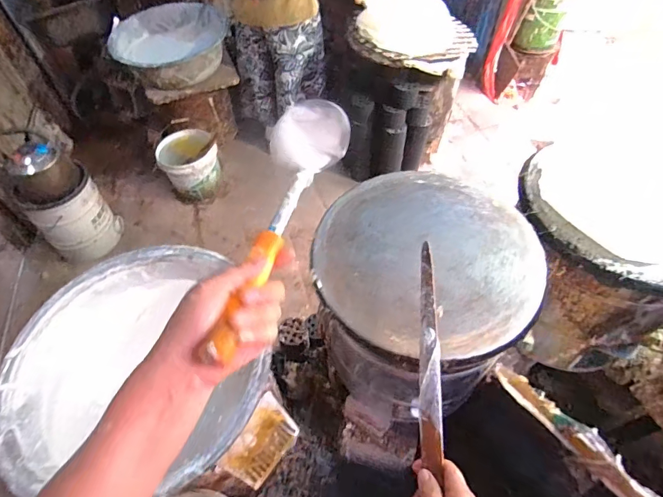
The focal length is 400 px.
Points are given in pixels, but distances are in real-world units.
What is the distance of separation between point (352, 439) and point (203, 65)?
1.574 meters

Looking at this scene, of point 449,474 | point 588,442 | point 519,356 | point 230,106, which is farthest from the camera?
point 230,106

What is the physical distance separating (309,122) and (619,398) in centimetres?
118.5

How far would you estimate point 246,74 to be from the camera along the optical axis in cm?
184.4

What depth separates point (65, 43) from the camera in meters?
2.063

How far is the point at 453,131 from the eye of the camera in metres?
2.228

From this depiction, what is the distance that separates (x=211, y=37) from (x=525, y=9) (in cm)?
165.6

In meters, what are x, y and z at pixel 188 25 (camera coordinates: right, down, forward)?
(-0.685, -1.067, 1.838)

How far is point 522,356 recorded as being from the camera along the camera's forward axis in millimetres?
1013

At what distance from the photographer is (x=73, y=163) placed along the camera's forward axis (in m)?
1.505

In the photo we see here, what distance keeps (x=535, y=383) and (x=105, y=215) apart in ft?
5.901

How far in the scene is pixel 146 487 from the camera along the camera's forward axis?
0.322 meters

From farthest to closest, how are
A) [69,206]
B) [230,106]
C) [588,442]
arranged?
[230,106], [69,206], [588,442]

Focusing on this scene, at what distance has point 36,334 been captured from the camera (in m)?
0.828

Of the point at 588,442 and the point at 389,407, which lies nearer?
the point at 588,442

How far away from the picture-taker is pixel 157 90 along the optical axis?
168.6 centimetres

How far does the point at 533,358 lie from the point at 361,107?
1.154 meters

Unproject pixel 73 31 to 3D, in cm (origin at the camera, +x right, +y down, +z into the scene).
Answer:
(-137.4, -116.1, 204.0)

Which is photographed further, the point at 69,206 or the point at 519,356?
the point at 69,206

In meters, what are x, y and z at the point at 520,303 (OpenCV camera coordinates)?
(0.289, 0.082, 0.636)

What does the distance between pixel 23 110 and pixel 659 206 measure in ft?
8.357

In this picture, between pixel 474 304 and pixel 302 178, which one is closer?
pixel 302 178

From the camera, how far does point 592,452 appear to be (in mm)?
589
